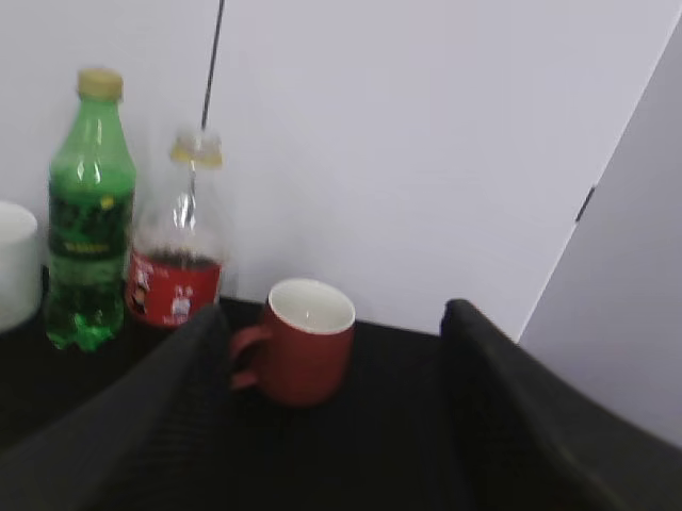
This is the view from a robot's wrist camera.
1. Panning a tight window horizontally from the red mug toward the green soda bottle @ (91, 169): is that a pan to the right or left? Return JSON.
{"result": "left"}
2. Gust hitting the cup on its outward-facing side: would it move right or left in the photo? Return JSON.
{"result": "right"}
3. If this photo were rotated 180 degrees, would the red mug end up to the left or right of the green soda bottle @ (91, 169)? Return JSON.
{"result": "left"}
